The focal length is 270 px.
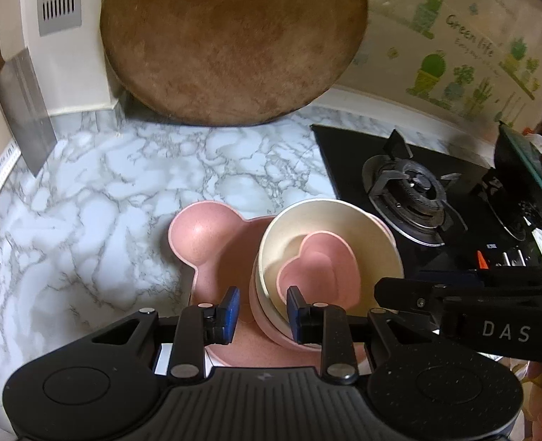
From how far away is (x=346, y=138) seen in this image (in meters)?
0.499

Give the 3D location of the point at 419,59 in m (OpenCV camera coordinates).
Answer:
(0.350, -0.378, 0.468)

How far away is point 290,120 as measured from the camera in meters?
0.498

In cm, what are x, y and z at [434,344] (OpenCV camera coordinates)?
(5.1, 3.7, 6.4)

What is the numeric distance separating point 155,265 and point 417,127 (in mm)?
710

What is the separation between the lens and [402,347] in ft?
0.214

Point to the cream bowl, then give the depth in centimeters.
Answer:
[373,248], 20.9 centimeters

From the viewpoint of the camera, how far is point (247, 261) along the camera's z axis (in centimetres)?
25.4

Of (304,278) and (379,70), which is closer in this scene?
(304,278)

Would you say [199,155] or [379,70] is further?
[379,70]

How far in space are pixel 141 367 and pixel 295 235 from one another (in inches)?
6.77

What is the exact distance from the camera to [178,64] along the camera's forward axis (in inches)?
12.57

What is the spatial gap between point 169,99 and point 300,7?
24.0 cm

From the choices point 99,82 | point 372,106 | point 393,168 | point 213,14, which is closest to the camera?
point 213,14

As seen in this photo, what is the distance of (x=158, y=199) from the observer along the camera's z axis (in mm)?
326

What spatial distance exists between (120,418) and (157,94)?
417 mm

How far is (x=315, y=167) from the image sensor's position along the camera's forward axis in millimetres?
429

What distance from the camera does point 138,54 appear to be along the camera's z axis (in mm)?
284
